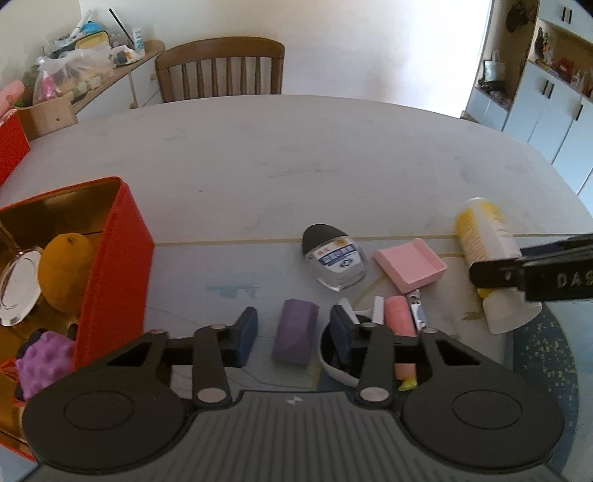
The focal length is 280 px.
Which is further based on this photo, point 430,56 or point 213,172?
point 430,56

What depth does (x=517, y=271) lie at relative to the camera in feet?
0.381

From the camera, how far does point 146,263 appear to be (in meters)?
0.182

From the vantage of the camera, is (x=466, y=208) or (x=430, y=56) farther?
(x=430, y=56)

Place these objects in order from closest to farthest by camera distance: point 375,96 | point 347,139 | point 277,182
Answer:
point 277,182, point 347,139, point 375,96

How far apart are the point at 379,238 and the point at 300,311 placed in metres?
0.098

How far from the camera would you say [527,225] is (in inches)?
9.36

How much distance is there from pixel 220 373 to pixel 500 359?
19.4 cm

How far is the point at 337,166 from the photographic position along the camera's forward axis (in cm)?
27.4

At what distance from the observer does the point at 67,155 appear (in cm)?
30.3

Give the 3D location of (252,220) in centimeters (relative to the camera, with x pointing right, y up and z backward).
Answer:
(-3.3, 2.2, -22.3)

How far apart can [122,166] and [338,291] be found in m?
0.280

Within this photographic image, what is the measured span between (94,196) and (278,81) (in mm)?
855

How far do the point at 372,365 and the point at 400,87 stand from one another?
1196mm

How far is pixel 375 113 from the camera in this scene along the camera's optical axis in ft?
1.208

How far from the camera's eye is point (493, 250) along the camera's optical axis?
161 mm

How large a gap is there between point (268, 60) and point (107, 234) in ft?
2.987

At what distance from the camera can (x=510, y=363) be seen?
0.474ft

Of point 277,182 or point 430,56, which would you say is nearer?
point 277,182

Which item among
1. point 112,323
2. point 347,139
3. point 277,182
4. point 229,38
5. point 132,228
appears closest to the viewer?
point 112,323

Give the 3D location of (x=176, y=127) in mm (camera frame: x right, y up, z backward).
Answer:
(-158, 162, -328)

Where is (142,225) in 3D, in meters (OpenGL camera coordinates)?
(-0.110, 0.016, -0.181)

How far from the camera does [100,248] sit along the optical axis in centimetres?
12.1
